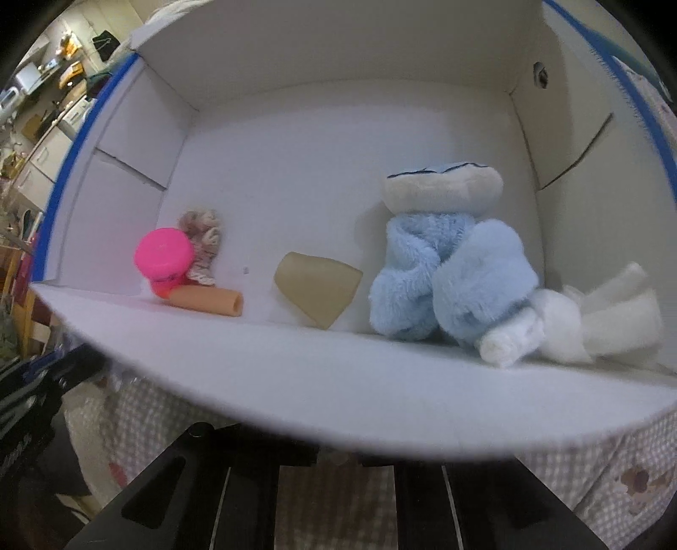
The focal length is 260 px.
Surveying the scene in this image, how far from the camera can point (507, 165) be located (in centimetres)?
12.1

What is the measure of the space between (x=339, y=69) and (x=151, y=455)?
322 mm

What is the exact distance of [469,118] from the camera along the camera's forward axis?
5.10 inches

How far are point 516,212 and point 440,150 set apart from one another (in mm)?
59

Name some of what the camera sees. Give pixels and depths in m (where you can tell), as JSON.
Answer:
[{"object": "pink cushion", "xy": [163, 256], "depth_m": 0.121}, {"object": "pale blue plush toy", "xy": [449, 288]}, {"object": "white knotted cloth", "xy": [593, 326]}, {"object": "peach tube", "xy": [212, 299], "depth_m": 0.134}, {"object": "frilly brown-and-cream scrunchie", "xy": [202, 243], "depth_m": 0.144}]

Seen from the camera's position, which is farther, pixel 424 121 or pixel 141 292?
pixel 141 292

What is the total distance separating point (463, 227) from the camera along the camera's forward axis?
0.316 ft

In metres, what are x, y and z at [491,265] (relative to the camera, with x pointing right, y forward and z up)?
(0.056, 0.082, 0.010)

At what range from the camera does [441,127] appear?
0.134 metres

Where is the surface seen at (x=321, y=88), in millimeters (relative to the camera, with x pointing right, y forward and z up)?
(-12, 161, 165)

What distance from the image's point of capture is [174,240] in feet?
0.423

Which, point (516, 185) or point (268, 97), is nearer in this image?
point (516, 185)

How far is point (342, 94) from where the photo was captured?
156 millimetres

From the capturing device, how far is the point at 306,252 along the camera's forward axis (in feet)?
0.466

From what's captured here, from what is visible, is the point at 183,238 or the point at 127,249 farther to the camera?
the point at 127,249

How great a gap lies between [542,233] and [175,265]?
0.688 ft

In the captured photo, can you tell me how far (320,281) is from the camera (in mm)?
130

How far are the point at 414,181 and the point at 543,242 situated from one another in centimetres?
9.1
